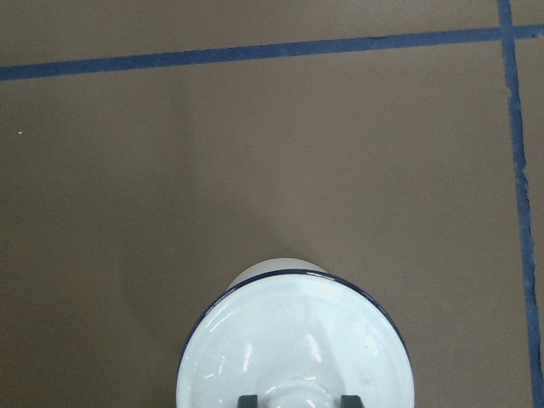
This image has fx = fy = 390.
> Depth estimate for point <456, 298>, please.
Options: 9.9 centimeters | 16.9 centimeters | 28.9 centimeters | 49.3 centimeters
28.9 centimeters
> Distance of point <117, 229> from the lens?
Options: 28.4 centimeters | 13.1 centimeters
28.4 centimeters
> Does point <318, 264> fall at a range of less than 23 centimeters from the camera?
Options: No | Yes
No
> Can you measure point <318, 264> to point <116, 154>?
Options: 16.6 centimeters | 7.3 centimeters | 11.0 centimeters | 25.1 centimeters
16.6 centimeters
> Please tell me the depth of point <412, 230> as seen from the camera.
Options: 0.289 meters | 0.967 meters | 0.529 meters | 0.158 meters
0.289 meters
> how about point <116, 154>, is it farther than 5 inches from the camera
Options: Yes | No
Yes
